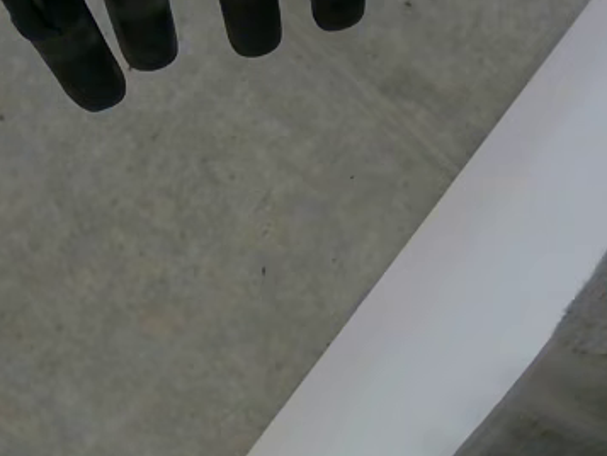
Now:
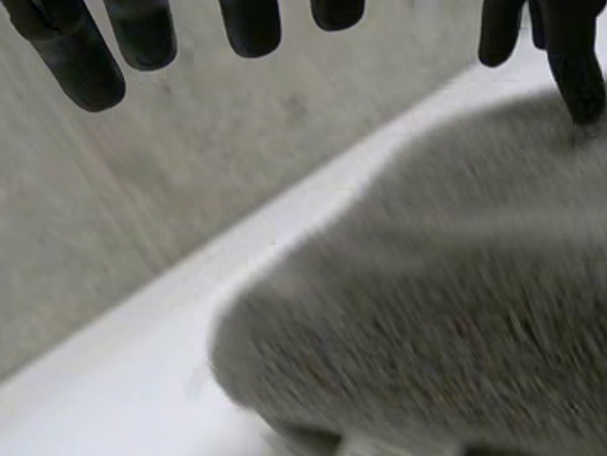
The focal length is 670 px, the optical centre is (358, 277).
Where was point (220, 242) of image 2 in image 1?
[500, 129]
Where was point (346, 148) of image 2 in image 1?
[585, 3]
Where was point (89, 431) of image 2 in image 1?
[503, 280]
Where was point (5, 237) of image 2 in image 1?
[323, 181]
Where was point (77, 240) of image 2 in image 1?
[378, 167]
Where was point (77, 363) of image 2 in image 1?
[430, 259]
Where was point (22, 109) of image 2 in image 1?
[303, 66]
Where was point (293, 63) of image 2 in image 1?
out of view
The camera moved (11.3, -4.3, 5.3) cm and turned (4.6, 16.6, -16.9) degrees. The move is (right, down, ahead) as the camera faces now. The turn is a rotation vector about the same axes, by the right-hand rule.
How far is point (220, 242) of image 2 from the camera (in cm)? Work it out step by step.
Match in image 1: (500, 129)
Lens distortion: small
Without the rotation = (500, 129) rotated by (-4.6, -16.6, 16.9) degrees = (333, 205)
Disparity in x = 333 - 220 = 113 px
Pixels from centre = 333 - 358 = -25 px
Depth = (focal length × move right - pixels from centre × move ahead) / disparity = (670 × 11.3 - (-25) × 5.3) / 113 = (7571 - (-132.5)) / 113 = 7703.5 / 113 = 68.2 cm
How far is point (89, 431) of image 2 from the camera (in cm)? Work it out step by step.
Match in image 1: (503, 280)
Lens distortion: small
Without the rotation = (503, 280) rotated by (-4.6, -16.6, 16.9) degrees = (295, 346)
Disparity in x = 295 - 89 = 206 px
Pixels from centre = 295 - 358 = -63 px
Depth = (focal length × move right - pixels from centre × move ahead) / disparity = (670 × 11.3 - (-63) × 5.3) / 206 = (7571 - (-333.9)) / 206 = 7904.9 / 206 = 38.4 cm
